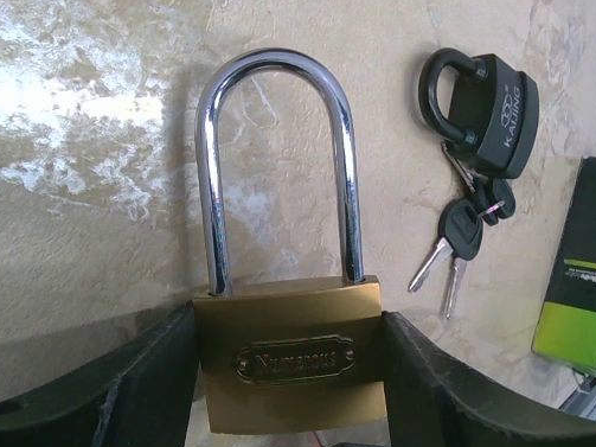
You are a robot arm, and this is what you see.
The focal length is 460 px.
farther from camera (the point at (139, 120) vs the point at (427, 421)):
the point at (139, 120)
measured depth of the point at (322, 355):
14 cm
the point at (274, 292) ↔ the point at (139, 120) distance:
6 cm
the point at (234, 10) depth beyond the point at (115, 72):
2 cm
